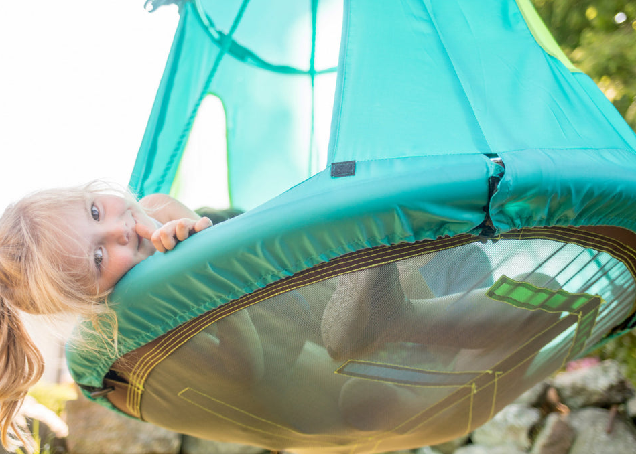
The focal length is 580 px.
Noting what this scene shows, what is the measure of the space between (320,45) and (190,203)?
2.71 feet

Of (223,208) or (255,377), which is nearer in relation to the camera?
(255,377)

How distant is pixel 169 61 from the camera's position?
7.45 ft

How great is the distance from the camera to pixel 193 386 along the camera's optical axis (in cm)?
115

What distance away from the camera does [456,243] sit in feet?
2.93

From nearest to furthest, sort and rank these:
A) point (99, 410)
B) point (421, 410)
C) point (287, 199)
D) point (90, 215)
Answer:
point (287, 199) < point (90, 215) < point (421, 410) < point (99, 410)

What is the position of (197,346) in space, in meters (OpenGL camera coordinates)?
(-0.21, -0.21, -1.03)

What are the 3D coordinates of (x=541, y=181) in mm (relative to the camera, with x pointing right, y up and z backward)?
(307, 63, -794)

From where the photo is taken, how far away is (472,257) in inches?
36.9

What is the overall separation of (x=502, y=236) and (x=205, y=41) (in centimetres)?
180

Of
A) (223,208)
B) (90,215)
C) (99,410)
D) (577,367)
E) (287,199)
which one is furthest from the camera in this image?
(577,367)

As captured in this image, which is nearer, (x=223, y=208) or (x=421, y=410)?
(x=421, y=410)

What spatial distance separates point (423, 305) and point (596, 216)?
0.30m

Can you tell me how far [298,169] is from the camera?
220 cm

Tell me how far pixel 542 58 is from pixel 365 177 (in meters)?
0.50

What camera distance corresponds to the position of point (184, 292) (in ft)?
2.98

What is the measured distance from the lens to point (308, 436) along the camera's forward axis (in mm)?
1345

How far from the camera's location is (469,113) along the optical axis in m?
0.89

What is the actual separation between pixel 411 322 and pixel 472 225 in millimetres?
257

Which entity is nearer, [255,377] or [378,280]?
[378,280]

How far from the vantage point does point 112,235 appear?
3.44 ft

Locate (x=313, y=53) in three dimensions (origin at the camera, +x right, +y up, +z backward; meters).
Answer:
(-0.02, 0.69, -2.33)

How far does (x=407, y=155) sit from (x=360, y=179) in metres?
0.08
